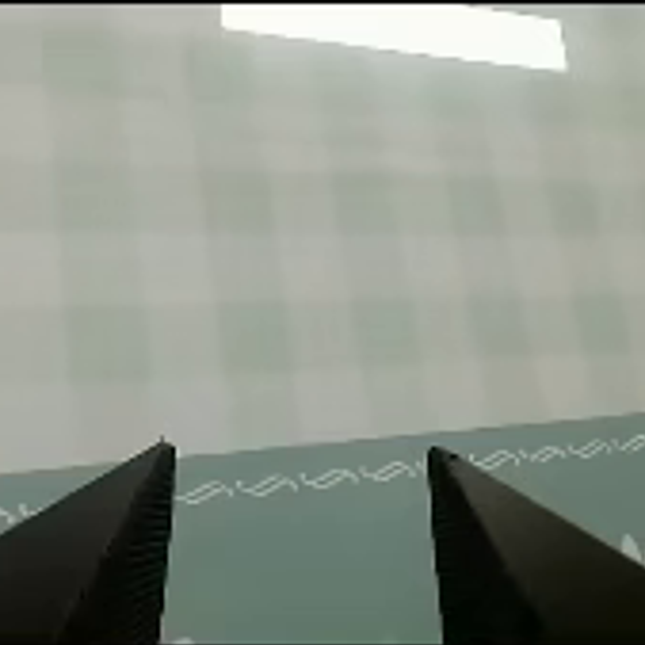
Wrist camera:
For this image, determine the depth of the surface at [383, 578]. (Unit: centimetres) 46.6 cm.
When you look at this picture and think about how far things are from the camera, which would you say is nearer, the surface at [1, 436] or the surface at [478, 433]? The surface at [1, 436].
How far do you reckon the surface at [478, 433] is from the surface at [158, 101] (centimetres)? 25.3 cm.
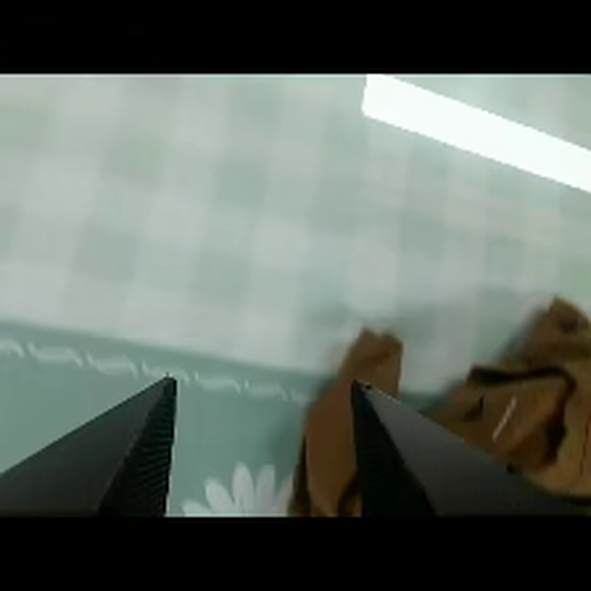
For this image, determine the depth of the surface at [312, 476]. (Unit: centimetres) 41.6 cm.
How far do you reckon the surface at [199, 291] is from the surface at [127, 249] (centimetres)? 5.5 cm.
